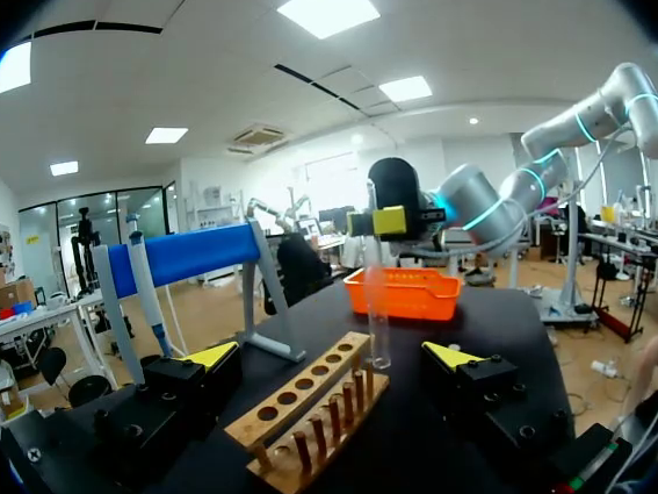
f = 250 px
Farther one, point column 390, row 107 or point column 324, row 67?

point column 390, row 107

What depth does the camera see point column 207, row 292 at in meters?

3.72

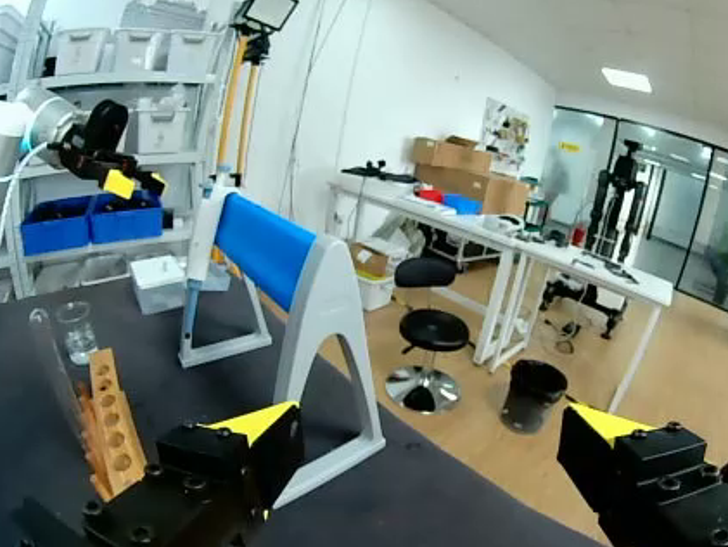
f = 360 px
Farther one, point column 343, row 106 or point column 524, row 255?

point column 343, row 106

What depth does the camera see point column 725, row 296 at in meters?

3.21

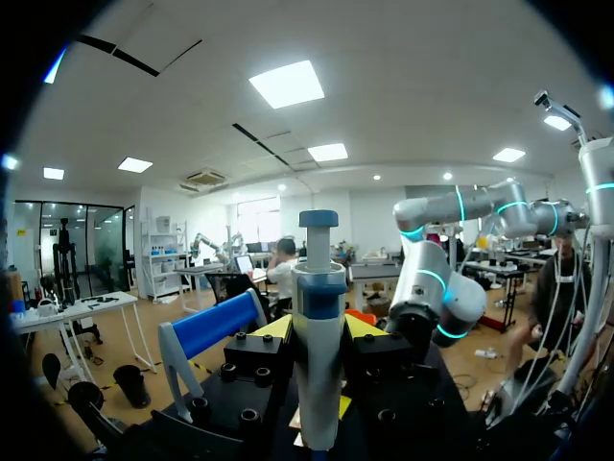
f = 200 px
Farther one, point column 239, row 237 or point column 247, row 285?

point column 239, row 237

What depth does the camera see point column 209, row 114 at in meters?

1.79

